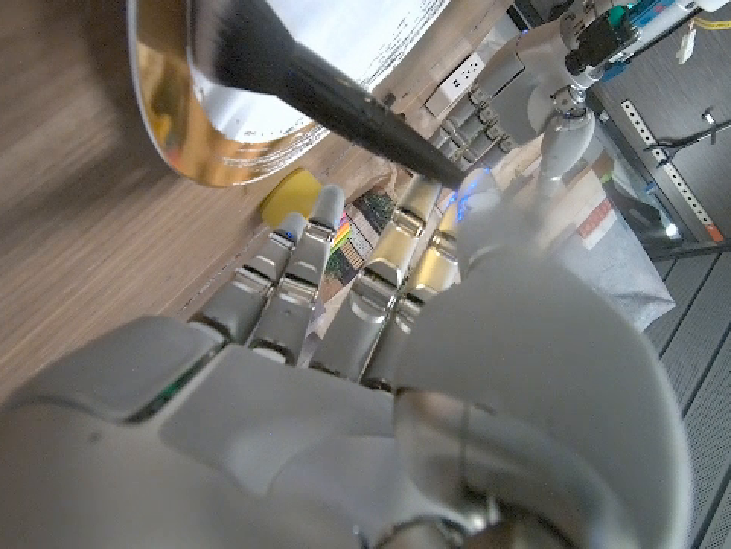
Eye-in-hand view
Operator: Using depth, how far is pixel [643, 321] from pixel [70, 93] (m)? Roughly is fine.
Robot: 1.26 m
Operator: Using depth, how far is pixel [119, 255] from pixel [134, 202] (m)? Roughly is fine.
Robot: 0.04 m
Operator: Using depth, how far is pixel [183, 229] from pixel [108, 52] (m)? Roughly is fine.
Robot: 0.15 m
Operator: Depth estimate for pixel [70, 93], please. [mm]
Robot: 94 mm
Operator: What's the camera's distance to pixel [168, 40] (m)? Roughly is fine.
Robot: 0.10 m
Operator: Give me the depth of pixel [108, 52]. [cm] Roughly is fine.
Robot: 9 cm
